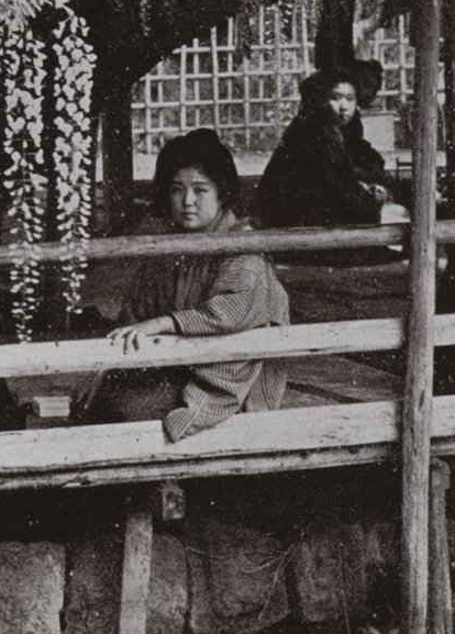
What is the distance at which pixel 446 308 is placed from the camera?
24.8 ft

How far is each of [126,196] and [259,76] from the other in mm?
5971

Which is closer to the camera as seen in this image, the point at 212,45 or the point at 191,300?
the point at 191,300

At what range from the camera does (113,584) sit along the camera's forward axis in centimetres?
675

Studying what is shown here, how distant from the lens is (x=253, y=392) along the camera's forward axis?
6.49m

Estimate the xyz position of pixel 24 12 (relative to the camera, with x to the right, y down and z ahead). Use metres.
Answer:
(-0.56, -0.84, 5.03)

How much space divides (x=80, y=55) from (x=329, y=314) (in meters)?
4.14

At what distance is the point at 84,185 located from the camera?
5.69 meters

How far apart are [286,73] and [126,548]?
395 inches

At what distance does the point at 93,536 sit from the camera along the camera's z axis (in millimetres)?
6718

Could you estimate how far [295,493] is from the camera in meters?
7.00

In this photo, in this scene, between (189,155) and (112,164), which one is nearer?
(189,155)

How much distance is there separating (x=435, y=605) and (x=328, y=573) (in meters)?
0.50

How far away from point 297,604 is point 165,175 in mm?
1843

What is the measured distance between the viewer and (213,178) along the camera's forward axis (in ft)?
20.4

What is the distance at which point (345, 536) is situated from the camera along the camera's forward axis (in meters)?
7.17

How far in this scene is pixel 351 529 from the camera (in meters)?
7.18

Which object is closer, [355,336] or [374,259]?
[355,336]

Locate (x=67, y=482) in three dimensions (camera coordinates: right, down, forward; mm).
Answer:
(-530, 548, 6165)

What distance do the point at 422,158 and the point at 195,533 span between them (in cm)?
174

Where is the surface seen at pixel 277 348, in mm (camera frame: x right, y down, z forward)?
(167, 106, 6208)

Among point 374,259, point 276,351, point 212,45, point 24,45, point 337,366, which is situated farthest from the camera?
point 212,45

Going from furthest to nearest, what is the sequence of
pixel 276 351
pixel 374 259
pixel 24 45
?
1. pixel 374 259
2. pixel 276 351
3. pixel 24 45
